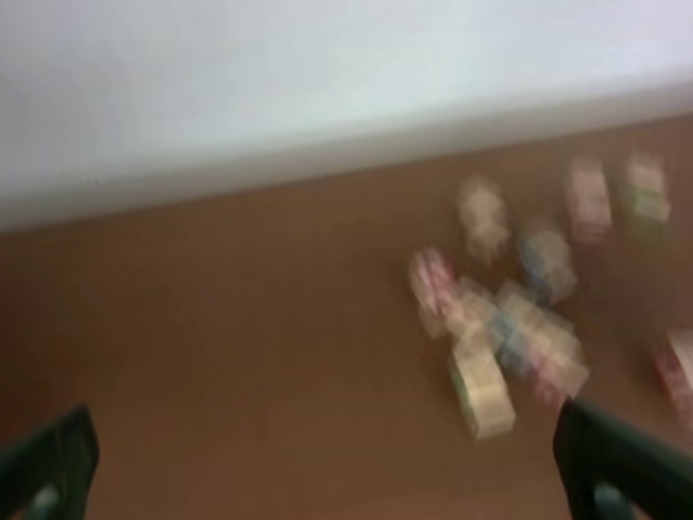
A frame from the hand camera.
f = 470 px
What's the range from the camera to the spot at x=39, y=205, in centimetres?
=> 57.8 centimetres
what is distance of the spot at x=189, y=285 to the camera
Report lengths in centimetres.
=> 48.8 centimetres
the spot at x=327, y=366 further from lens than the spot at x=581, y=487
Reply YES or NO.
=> YES
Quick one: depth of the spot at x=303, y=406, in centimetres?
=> 39.7 centimetres
